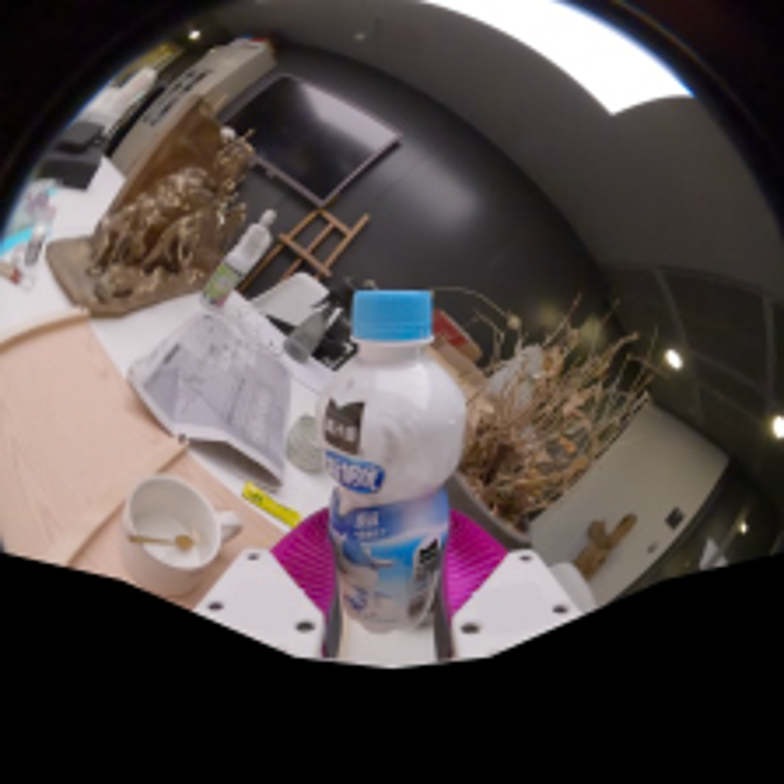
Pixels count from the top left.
To pick up the bottle at pixel [390, 421], how wide is it across?
Approx. 0.043 m
